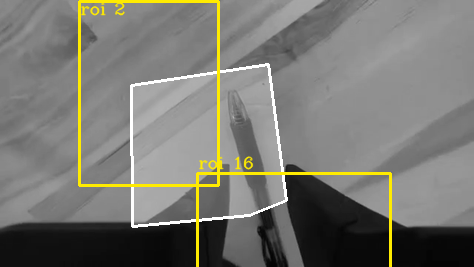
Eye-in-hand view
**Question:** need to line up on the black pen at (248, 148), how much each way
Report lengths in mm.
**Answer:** 5 left, then 7 up

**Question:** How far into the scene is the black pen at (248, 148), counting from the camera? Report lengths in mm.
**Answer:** 122

